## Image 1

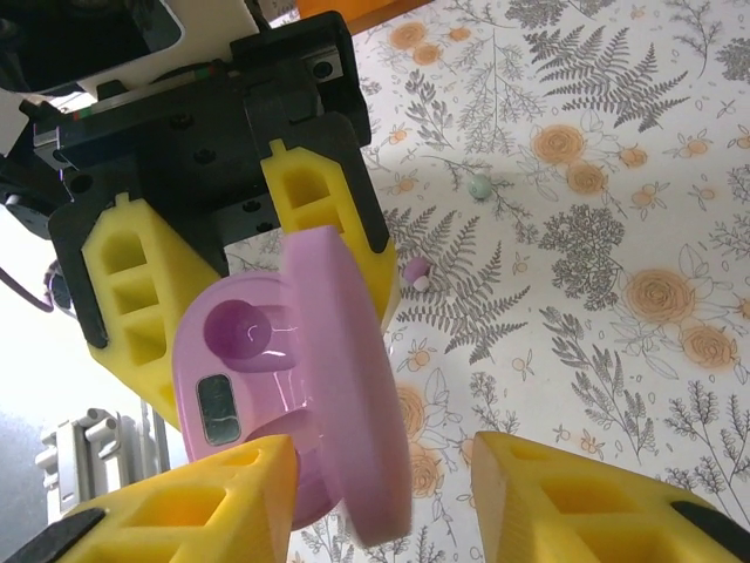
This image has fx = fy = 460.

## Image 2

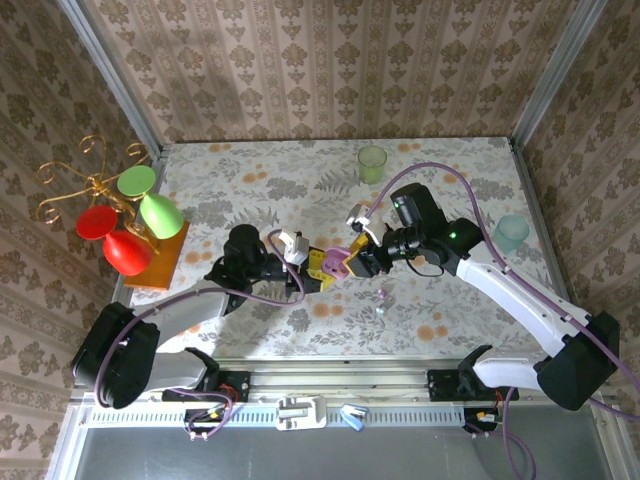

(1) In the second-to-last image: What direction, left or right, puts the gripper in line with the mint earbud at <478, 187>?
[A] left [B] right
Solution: [B]
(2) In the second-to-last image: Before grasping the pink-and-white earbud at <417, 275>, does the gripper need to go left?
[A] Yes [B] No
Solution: [B]
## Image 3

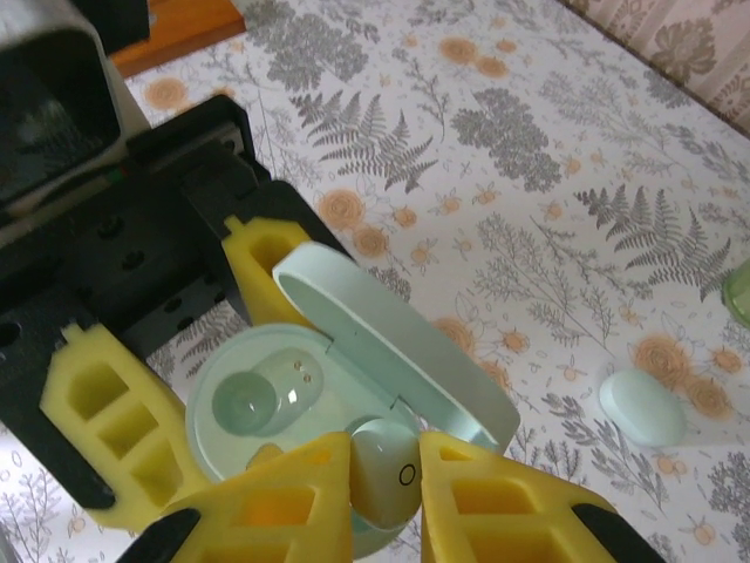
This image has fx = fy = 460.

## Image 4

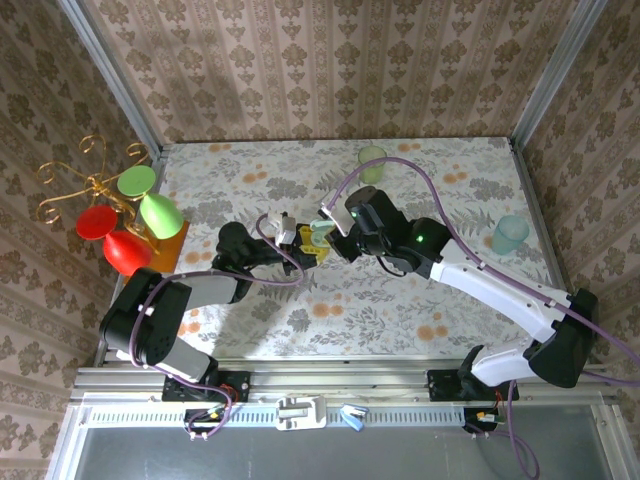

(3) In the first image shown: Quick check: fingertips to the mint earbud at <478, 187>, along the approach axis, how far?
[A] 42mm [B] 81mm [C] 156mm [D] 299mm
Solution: [D]
